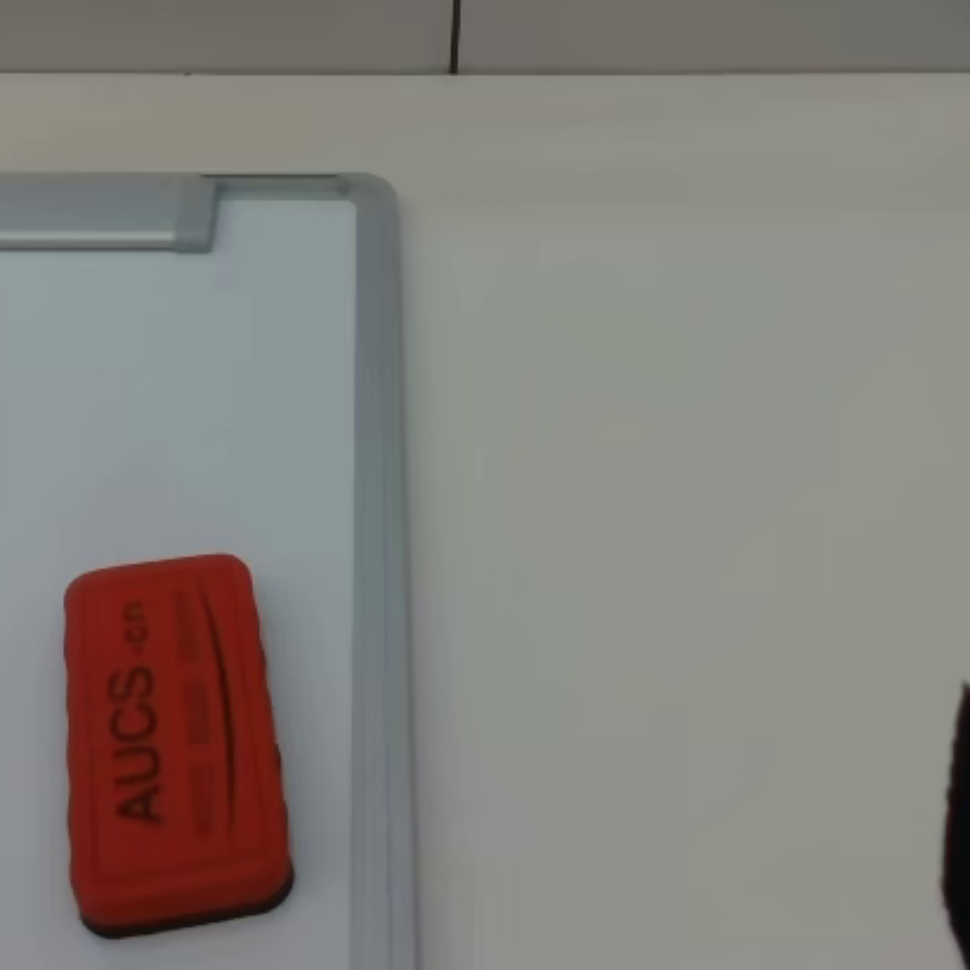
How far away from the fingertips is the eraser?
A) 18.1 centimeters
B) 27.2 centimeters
B
